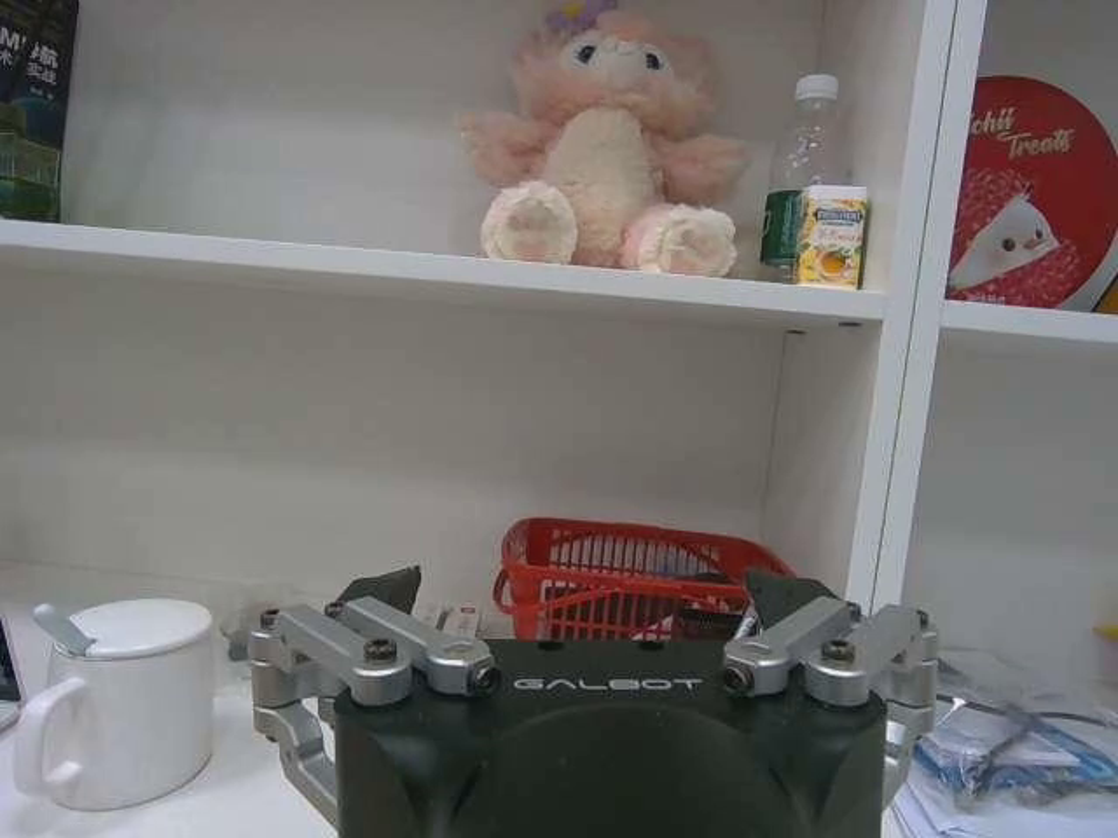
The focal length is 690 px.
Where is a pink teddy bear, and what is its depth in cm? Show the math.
Pixel: (598, 147)
Endpoints: (461, 126), (743, 151)
Apparent size = sqrt((743 - 461)^2 + (151 - 126)^2) = 283 px
Actual size: about 23.9 cm
Depth = focal length * actual size / apparent size = 690 * 23.9 / 283 = 58.3 cm
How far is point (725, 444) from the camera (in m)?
0.70
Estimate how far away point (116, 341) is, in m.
0.73
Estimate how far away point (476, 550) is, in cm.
72.3
